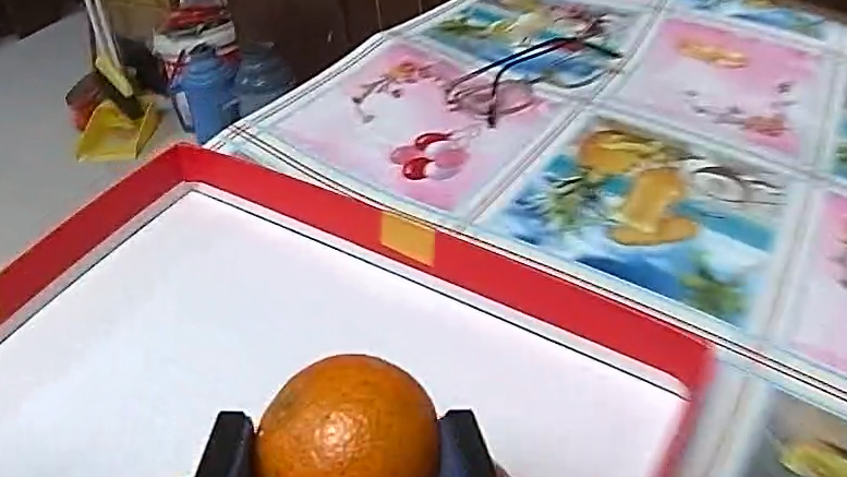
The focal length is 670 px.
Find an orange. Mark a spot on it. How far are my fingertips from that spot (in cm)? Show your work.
Where the fingertips would meet: pixel (345, 449), depth ≈ 12.9 cm
Orange: pixel (350, 432), depth ≈ 10.6 cm
Forward = object depth - fingertip depth = 10.6 - 12.9 = -2.3 cm
Right of the fingertips ≈ 0.1 cm
Down from the fingertips ≈ -0.9 cm
Distance = √(forward² + right² + down²) = √((-2.3)² + 0.1² + (-0.9)²) = 2.5 cm
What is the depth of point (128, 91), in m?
2.017
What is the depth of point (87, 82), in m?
2.258
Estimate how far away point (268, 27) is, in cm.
163.4
